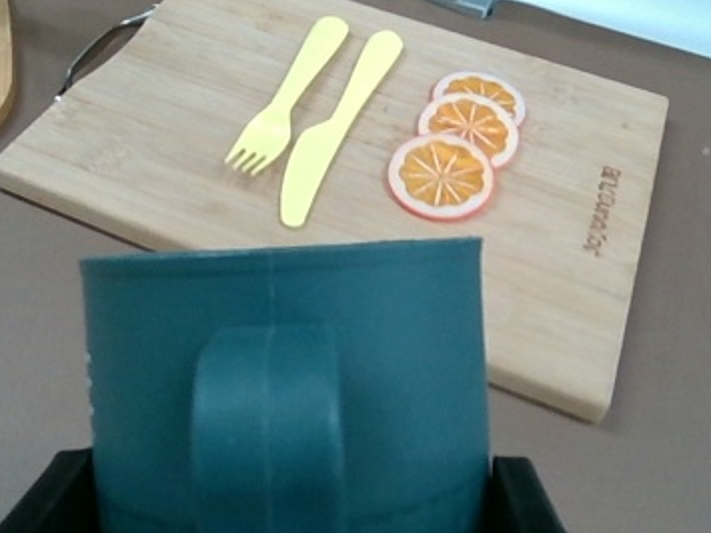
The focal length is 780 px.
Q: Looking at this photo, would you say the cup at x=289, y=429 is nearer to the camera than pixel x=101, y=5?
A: Yes.
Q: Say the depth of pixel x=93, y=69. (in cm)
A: ~47.6 cm.
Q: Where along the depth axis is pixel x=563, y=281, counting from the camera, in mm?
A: ~385 mm.
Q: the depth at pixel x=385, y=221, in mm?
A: ~398 mm.
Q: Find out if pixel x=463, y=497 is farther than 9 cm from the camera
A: Yes.
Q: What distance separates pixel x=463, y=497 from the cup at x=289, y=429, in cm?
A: ~4.2 cm.
